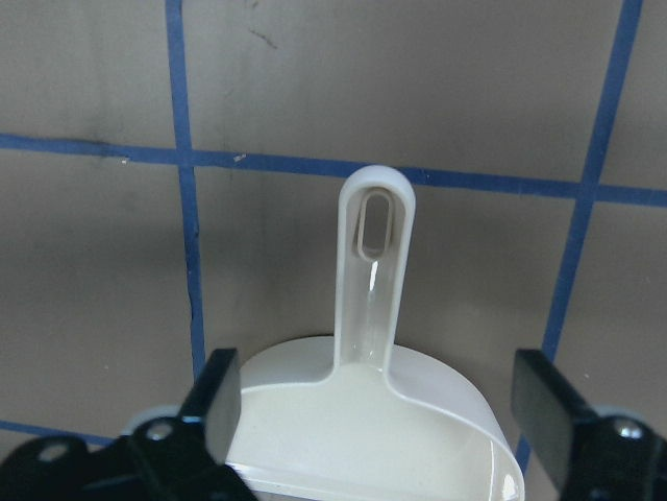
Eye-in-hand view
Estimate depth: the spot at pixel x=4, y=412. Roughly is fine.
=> About 39 cm.
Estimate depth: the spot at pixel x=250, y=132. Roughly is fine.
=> About 29 cm.
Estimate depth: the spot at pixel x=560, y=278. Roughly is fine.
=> About 29 cm.
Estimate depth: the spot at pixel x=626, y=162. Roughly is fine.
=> About 27 cm.
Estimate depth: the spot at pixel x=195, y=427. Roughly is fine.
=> About 11 cm.
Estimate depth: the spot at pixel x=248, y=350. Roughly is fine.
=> About 34 cm.
